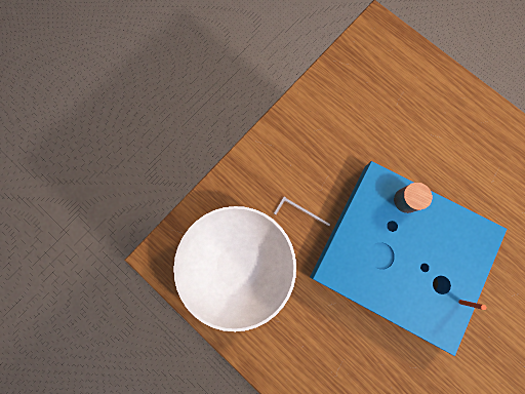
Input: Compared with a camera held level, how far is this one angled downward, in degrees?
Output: 80 deg
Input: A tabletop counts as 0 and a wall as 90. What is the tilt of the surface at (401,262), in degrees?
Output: 0 deg
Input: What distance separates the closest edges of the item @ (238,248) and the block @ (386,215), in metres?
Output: 0.03 m
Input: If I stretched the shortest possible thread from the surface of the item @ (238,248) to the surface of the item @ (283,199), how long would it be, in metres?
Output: 0.03 m
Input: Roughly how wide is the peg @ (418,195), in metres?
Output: 0.03 m
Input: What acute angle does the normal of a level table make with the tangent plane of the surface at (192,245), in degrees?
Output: 25 deg
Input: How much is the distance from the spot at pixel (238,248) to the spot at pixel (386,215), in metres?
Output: 0.19 m
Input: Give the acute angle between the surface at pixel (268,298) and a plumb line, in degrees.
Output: 36 deg
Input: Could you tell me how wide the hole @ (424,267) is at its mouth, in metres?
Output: 0.01 m
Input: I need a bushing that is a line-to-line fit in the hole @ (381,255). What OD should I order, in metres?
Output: 0.03 m
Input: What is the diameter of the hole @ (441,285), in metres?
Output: 0.02 m
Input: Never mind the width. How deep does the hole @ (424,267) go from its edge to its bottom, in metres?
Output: 0.02 m
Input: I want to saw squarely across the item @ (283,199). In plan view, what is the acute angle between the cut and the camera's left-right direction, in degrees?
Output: 58 deg
